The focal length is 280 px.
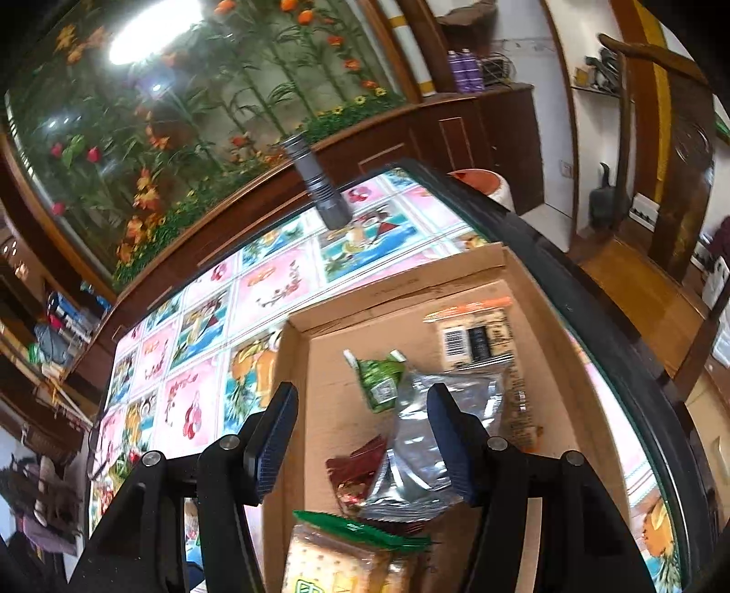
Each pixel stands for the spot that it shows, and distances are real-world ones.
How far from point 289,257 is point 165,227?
3.471 feet

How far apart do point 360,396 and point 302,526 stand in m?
0.115

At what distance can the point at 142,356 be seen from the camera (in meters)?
0.439

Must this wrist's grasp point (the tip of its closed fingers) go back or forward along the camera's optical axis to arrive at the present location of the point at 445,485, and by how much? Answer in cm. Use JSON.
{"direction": "back", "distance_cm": 2.1}

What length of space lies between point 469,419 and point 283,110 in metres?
1.289

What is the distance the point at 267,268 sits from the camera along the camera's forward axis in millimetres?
414

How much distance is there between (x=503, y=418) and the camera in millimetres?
140

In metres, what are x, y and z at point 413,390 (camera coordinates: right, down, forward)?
(0.029, 0.041, 0.147)

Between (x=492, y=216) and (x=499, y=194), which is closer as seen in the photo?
(x=492, y=216)

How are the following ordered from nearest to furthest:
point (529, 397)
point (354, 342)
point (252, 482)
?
point (252, 482), point (529, 397), point (354, 342)

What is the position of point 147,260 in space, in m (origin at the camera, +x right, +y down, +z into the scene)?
(-1.033, -0.263, 1.055)

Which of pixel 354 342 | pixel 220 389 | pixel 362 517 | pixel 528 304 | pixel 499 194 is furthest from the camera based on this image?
pixel 499 194

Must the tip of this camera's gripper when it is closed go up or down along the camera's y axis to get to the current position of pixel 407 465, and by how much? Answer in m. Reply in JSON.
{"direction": "down", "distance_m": 0.038}

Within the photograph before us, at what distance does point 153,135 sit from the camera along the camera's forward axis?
74.1 cm

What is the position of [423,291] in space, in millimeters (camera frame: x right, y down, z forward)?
(54, -20, 238)

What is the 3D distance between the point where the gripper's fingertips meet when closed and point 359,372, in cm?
4.7

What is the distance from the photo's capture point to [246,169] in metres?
1.012

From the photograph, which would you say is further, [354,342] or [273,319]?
[273,319]

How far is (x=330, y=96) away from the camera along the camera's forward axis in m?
0.941

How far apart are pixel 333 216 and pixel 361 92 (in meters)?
0.992

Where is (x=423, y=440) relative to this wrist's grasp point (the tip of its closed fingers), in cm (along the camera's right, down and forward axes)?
(3.0, 2.5, -0.3)

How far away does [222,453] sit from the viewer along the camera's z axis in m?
0.067

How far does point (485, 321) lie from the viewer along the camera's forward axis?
18.5 cm

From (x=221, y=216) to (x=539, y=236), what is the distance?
1.173m

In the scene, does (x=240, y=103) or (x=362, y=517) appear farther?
(x=240, y=103)

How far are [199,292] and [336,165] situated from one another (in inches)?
34.12

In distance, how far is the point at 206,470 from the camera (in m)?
0.060
